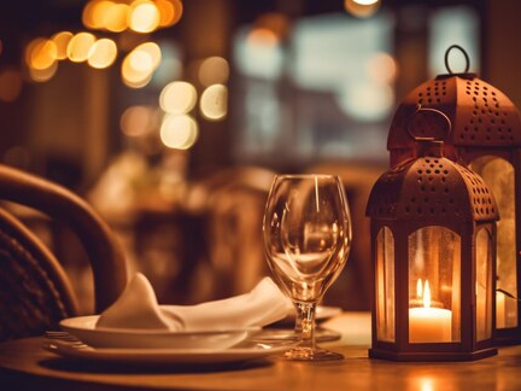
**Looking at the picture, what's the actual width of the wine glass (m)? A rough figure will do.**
approximately 0.1 metres

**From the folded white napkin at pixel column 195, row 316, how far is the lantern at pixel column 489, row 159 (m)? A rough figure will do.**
approximately 0.4 metres

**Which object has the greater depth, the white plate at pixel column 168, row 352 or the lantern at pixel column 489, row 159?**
the lantern

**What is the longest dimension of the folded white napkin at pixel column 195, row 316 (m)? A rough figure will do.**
approximately 0.2 metres

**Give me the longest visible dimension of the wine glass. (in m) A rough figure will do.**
approximately 0.2 metres

